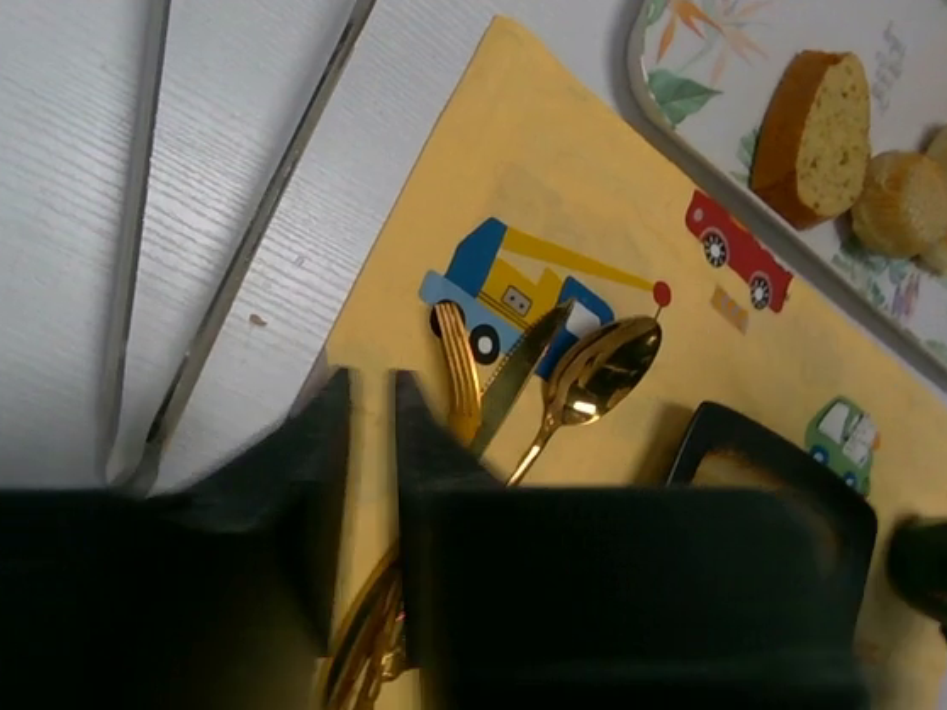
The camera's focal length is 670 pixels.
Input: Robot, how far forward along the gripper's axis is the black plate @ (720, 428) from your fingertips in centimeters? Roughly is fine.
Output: Around 9 cm
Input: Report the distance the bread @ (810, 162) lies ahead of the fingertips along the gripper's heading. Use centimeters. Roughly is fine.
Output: Around 22 cm
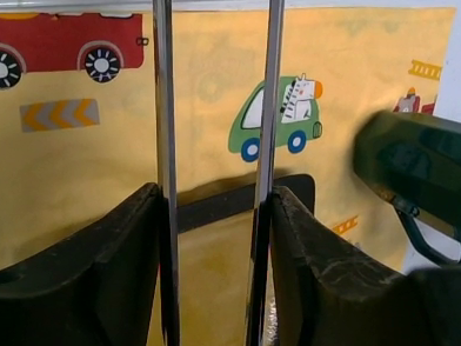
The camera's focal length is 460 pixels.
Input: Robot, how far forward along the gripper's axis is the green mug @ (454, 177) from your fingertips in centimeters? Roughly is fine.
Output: Around 10 cm
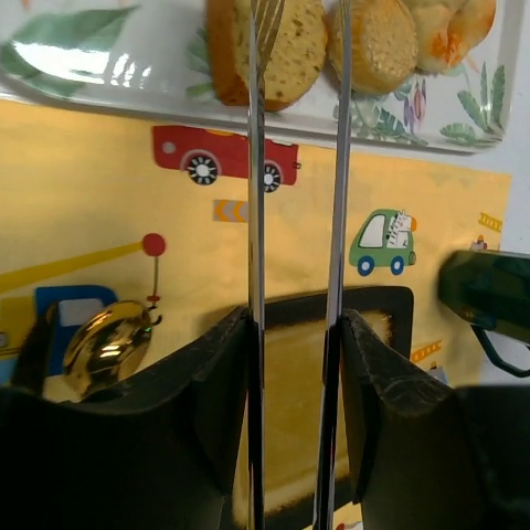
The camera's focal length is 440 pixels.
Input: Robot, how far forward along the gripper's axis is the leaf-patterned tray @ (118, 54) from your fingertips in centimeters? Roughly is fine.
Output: Around 14 cm
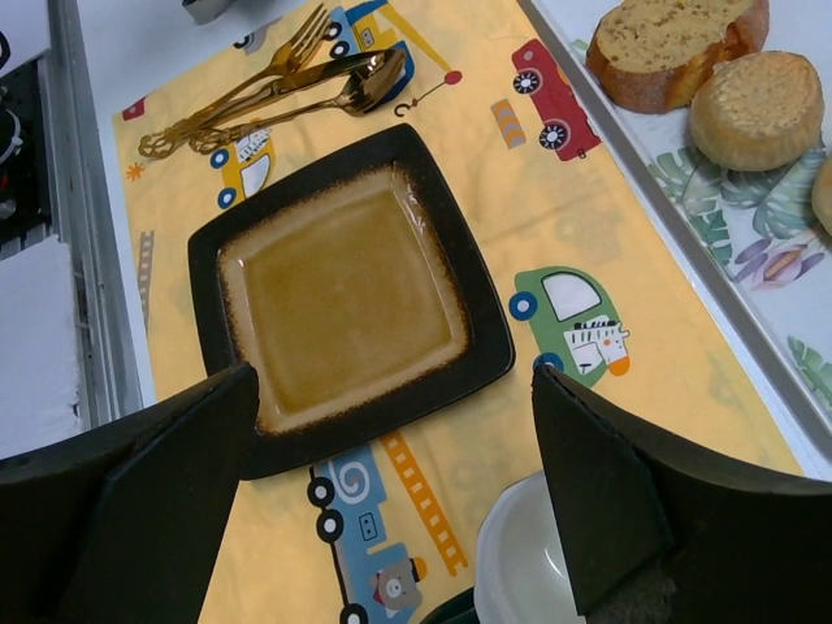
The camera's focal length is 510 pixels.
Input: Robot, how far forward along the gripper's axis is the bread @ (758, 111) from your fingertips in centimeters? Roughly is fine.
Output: Around 18 cm
